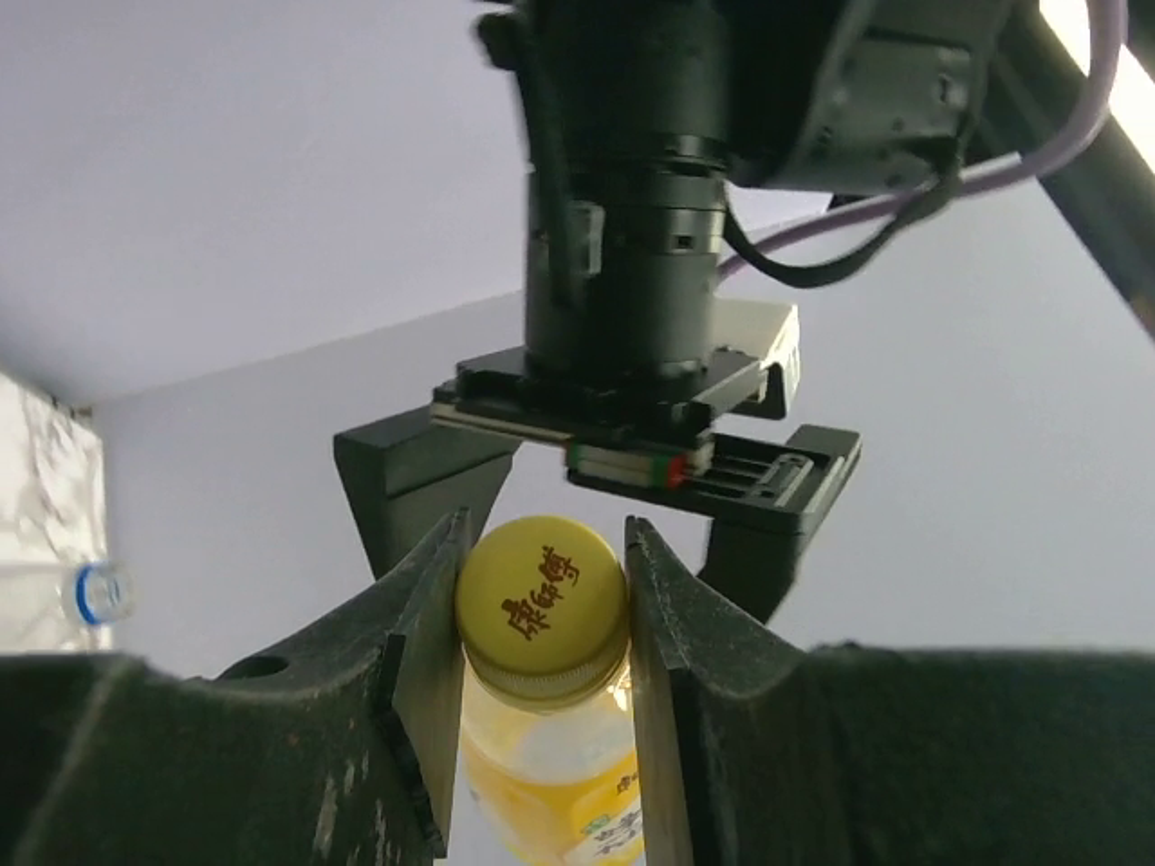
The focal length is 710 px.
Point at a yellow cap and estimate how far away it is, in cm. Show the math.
Location: (544, 599)
Opposite edges: (543, 516), (543, 708)
Apparent span = 708 - 516 = 192 px
Physical span ≈ 3.3 cm
Depth = focal length * physical span / apparent span = 710 * 3.3 / 192 = 12.2 cm
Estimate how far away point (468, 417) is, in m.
0.195
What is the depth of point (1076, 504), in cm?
76.0
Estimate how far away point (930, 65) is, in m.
0.195
